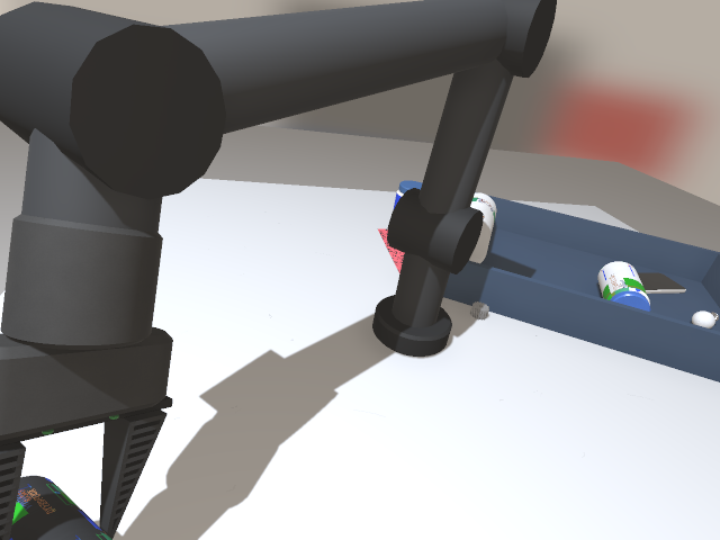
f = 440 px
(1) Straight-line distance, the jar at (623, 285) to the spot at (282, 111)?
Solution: 686 millimetres
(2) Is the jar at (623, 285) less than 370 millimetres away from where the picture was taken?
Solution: No
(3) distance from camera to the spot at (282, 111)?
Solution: 300 millimetres
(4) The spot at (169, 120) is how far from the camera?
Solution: 229 millimetres
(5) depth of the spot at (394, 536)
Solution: 384 millimetres
